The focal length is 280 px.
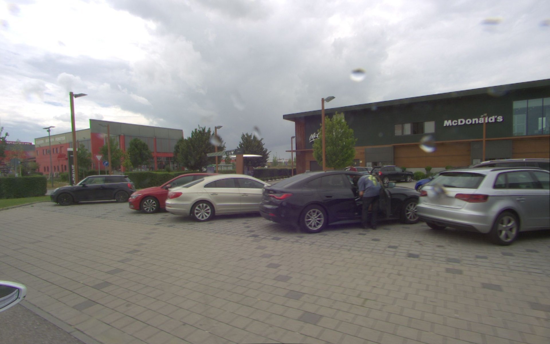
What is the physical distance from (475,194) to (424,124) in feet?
124

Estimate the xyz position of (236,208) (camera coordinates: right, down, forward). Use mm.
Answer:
(-1237, 963, 8900)

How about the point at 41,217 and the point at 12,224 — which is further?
the point at 41,217

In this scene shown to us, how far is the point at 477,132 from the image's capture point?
32.1 metres

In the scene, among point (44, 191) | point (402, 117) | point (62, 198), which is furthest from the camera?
point (402, 117)

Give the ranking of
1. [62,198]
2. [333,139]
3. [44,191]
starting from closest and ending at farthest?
[62,198]
[333,139]
[44,191]

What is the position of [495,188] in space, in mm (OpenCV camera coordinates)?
(4239, 206, 5410)

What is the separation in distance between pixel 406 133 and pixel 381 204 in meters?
33.5

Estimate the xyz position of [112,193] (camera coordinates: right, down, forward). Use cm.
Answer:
(-851, 84, 1469)

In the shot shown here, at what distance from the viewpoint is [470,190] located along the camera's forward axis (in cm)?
537

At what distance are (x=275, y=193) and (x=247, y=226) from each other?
158 centimetres

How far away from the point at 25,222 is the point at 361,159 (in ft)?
119

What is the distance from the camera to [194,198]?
27.9 ft

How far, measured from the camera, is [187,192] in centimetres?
850

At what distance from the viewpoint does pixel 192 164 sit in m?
32.4

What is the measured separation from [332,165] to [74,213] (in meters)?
14.5

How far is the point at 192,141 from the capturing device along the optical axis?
32.3 meters

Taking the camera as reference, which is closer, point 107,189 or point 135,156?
point 107,189

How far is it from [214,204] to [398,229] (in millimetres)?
5219

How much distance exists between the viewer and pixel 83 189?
14.2m

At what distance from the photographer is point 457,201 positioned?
556 centimetres

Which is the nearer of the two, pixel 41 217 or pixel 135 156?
pixel 41 217

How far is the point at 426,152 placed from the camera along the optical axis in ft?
114
